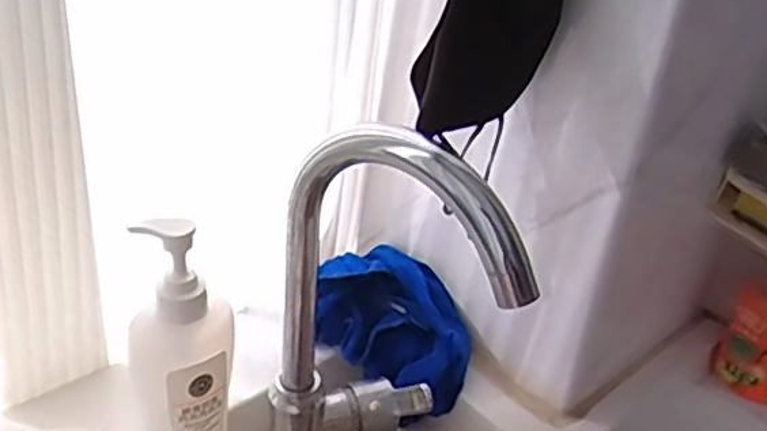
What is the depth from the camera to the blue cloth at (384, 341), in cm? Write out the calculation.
Opposite edges: (316, 280), (469, 361)
Real span across the line of sight ≈ 14.9 cm
Apparent span = sqrt((469 - 316)^2 + (361 - 280)^2) = 173 px
Focal length ≈ 780 px
Depth = focal length * real span / apparent span = 780 * 14.9 / 173 = 67.2 cm
